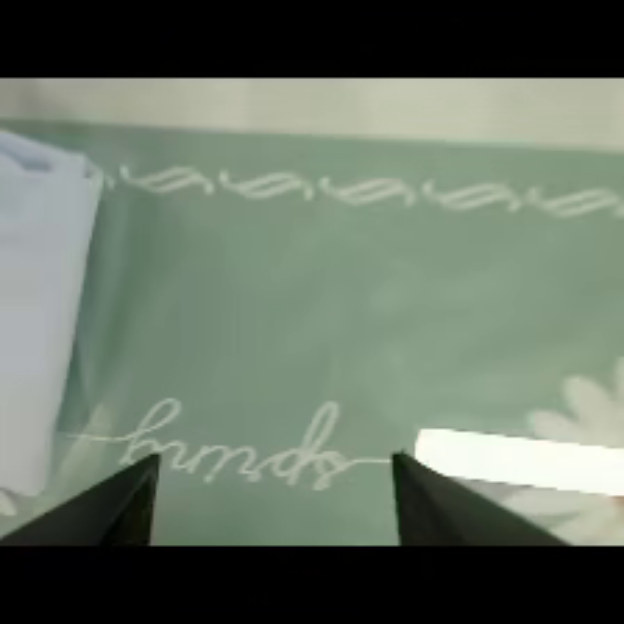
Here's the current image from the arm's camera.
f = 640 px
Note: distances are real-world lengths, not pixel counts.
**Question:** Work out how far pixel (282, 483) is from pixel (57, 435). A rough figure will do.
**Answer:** 4 in

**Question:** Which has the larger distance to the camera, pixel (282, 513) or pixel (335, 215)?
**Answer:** pixel (282, 513)

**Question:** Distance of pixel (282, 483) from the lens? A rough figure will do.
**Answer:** 11 in

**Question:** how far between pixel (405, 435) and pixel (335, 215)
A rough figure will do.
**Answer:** 4 in

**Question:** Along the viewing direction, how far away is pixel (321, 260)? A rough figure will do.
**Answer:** 9 in

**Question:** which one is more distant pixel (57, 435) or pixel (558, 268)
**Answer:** pixel (57, 435)

